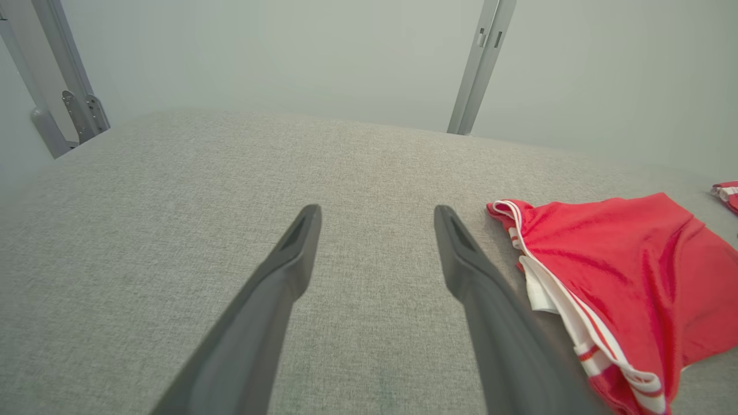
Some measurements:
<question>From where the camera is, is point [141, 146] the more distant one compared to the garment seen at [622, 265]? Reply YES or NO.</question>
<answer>YES</answer>
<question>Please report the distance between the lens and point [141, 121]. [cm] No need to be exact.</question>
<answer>Approximately 39 cm.</answer>
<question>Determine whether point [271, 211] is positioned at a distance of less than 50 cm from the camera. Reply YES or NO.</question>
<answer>YES</answer>
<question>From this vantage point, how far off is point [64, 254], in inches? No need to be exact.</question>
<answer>Roughly 8 in.</answer>
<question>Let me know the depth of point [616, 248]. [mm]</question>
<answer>Roughly 213 mm.</answer>
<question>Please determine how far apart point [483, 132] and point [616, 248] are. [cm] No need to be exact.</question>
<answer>About 64 cm, straight-line.</answer>
